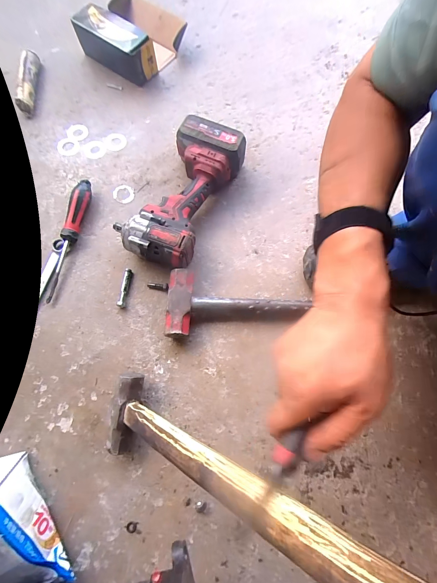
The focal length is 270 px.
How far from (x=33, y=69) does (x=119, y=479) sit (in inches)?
31.88

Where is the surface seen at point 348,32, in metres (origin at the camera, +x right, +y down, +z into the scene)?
(0.325, -0.644, 0.682)

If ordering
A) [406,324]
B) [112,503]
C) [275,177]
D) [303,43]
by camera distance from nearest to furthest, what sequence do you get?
1. [112,503]
2. [406,324]
3. [275,177]
4. [303,43]

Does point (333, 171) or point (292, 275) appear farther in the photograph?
point (292, 275)

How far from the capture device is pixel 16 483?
0.350 meters

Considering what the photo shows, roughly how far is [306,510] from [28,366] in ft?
1.435

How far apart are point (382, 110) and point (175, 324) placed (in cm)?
34.6

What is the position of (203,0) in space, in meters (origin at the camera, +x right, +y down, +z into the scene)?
(-0.038, -0.712, 0.671)

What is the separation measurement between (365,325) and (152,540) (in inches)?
16.07

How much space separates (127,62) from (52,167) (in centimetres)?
26.9

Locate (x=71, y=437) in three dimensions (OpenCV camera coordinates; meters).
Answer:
(-0.219, 0.218, 0.408)

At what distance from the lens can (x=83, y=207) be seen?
0.482 meters

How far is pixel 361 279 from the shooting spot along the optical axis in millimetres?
217

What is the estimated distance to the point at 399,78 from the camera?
21.6 centimetres

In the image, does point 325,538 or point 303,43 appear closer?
point 325,538

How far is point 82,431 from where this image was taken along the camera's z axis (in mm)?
411

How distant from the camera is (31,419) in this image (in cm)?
41.5

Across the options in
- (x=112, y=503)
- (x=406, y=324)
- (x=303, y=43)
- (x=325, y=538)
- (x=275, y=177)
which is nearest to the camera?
(x=325, y=538)

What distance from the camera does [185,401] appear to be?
0.424 meters

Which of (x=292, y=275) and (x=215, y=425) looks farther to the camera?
(x=292, y=275)

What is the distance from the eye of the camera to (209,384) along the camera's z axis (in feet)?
1.417

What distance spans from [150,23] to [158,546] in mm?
1012

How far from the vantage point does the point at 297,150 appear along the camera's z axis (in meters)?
0.559
